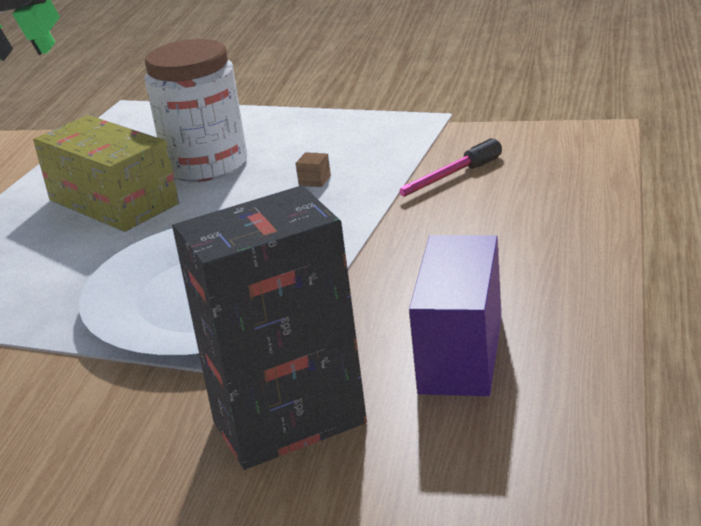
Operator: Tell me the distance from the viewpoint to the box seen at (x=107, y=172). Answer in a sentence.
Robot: The camera is separated from the box seen at (x=107, y=172) by 103.9cm.
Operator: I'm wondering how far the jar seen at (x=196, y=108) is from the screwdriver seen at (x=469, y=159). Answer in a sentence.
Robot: From the screwdriver seen at (x=469, y=159) to the jar seen at (x=196, y=108) it is 26.4cm.
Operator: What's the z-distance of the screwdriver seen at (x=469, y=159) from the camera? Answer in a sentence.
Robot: The camera is separated from the screwdriver seen at (x=469, y=159) by 109.7cm.
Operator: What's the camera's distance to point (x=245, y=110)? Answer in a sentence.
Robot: Point (x=245, y=110) has a depth from the camera of 129.5cm.
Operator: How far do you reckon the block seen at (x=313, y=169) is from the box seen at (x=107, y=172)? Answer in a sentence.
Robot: The block seen at (x=313, y=169) and the box seen at (x=107, y=172) sit about 19.3cm from each other.
